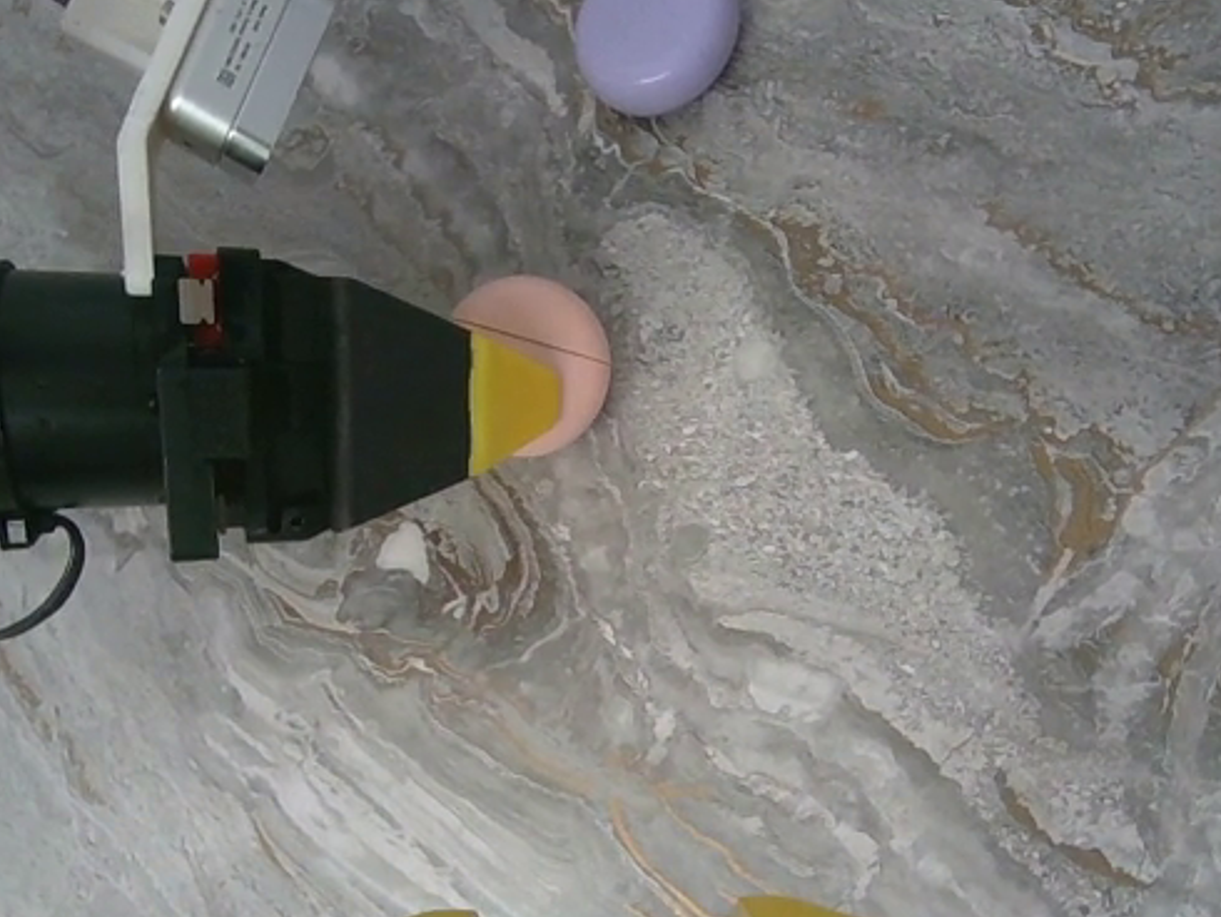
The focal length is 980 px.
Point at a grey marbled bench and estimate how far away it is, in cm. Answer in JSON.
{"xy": [1042, 728], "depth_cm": 23.4}
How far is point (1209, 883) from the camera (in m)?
0.216
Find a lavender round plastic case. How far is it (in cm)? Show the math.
Position in the image: (661, 36)
Opposite edges: (576, 48), (733, 48)
Size in pixels = 733 - 576 = 157 px
True size ~ 4.7 cm
Distance = focal length * true size / size in pixels = 980 * 4.7 / 157 = 29.3 cm
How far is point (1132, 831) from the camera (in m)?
0.224
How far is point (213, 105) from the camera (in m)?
0.196
